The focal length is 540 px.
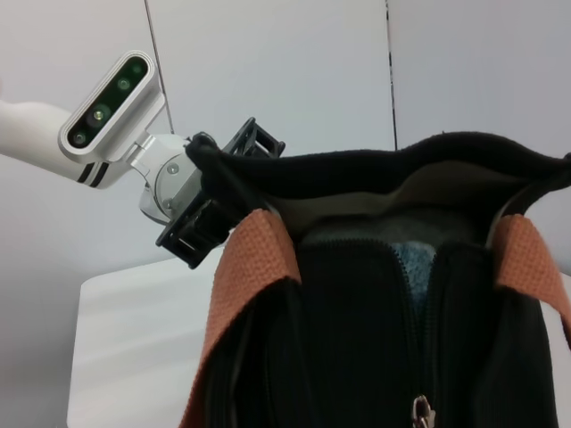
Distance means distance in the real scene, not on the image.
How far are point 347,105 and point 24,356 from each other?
0.679m

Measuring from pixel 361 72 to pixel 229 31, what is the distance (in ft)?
0.775

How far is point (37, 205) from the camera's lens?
823 mm

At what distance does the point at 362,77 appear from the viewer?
0.932 metres

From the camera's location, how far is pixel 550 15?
0.656 m

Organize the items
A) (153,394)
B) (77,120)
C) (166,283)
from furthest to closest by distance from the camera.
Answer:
(166,283), (153,394), (77,120)

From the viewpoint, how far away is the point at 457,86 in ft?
2.729

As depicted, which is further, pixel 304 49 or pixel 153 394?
pixel 304 49

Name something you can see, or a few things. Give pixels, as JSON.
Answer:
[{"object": "zipper", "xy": [418, 339]}]

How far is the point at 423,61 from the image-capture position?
882mm

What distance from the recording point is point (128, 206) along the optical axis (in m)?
0.869

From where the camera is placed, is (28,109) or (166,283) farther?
(166,283)

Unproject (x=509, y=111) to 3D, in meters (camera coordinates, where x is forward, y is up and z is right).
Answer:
(0.751, 0.143, 0.301)

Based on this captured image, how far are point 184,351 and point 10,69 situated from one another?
465 mm

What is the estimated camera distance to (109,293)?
839mm

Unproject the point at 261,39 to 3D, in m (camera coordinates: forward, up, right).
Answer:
(0.860, 0.278, -0.047)

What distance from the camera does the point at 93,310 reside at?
0.801m

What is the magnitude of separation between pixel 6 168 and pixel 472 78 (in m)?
0.692
